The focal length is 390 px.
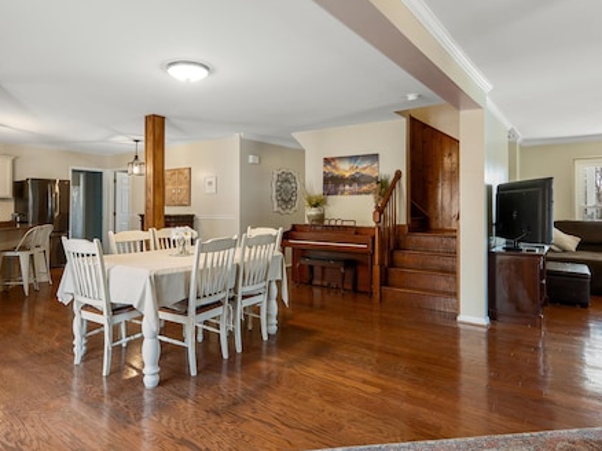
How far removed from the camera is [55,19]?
2.34 metres

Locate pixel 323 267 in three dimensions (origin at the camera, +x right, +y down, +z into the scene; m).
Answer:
(0.29, 0.57, 5.80)

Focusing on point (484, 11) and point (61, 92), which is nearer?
point (484, 11)

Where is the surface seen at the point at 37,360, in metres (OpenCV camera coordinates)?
(-2.01, 1.02, 2.89)

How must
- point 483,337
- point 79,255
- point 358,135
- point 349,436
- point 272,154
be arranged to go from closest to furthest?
1. point 349,436
2. point 79,255
3. point 483,337
4. point 358,135
5. point 272,154

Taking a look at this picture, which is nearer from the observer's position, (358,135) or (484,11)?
(484,11)

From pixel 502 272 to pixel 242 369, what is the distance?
9.63 ft

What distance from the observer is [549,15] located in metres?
2.65

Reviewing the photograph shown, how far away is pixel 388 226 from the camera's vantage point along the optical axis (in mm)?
5615

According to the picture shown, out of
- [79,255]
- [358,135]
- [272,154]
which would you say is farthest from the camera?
[272,154]

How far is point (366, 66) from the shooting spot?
11.5ft

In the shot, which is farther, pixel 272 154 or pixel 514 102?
pixel 272 154

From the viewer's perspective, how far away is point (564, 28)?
286 centimetres

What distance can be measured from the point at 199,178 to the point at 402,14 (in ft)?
18.7

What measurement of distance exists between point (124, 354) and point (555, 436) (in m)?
2.84

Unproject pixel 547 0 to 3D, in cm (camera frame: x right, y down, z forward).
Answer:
(148, -137, 245)

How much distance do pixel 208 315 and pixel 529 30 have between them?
3.09 meters

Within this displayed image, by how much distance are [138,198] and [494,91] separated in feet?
22.9

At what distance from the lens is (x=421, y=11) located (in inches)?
96.1

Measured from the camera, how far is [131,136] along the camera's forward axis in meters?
6.46

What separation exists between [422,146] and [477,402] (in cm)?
463

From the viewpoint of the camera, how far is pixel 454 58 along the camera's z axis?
319 cm

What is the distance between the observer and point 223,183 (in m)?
7.02
